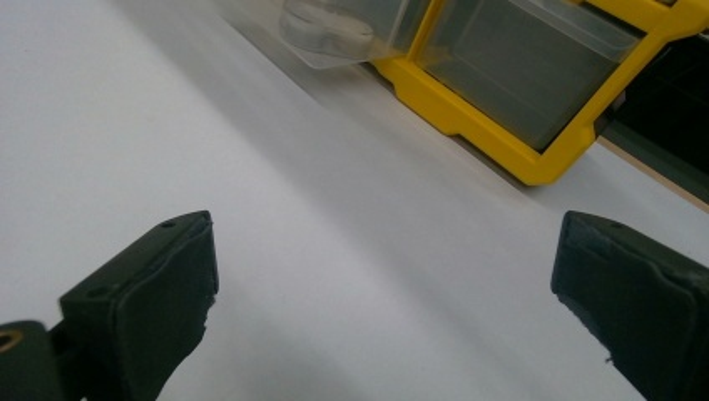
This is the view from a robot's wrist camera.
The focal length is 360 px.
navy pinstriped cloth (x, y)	no navy pinstriped cloth visible
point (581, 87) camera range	20.9 cm
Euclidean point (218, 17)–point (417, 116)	17.1 cm
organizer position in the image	(519, 92)
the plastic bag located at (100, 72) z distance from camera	no plastic bag in view
